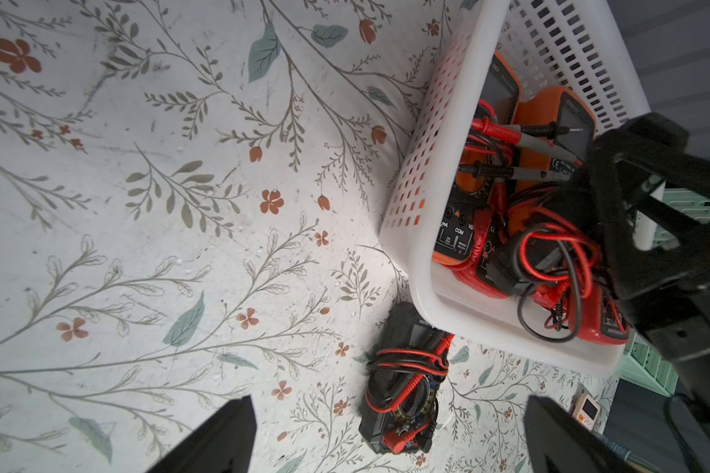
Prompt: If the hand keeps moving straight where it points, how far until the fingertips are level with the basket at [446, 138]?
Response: about 0.102 m

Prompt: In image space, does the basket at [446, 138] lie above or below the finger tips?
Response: above

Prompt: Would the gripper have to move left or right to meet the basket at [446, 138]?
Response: right

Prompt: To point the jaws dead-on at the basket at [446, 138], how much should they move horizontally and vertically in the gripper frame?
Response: 0.033 m to the right; 0.067 m up

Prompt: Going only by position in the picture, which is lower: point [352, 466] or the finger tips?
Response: point [352, 466]

